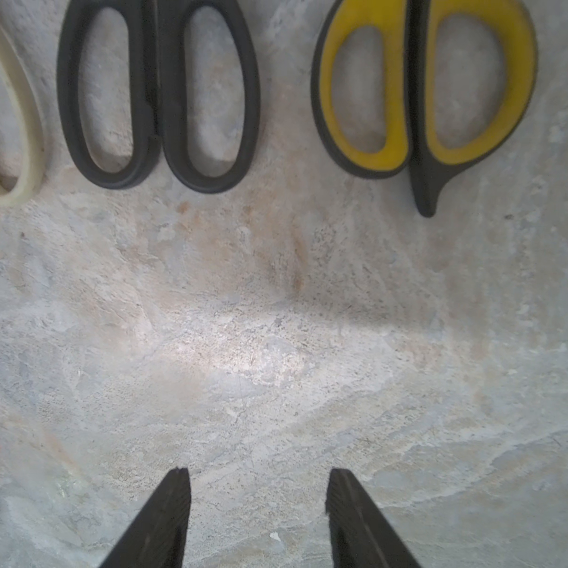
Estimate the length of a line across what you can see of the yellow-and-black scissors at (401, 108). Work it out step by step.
Real span ≈ 6.7 cm
Edge pixels: (313, 108), (525, 108)
Span in the image = 525 - 313 = 212 px
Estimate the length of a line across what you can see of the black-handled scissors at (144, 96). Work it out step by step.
Real span ≈ 7.4 cm
Edge pixels: (57, 96), (259, 96)
Span in the image = 259 - 57 = 202 px
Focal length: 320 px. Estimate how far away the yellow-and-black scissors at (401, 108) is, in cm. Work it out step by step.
Distance = focal length · real span / span in the image = 320 · 6.7 / 212 = 10.1 cm
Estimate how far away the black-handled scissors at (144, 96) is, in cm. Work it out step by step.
Distance = focal length · real span / span in the image = 320 · 7.4 / 202 = 11.7 cm
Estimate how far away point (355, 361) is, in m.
0.143
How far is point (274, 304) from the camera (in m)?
0.138
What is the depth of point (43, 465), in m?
0.181
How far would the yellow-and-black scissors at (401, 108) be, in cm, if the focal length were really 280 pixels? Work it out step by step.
Distance = focal length · real span / span in the image = 280 · 6.7 / 212 = 8.8 cm
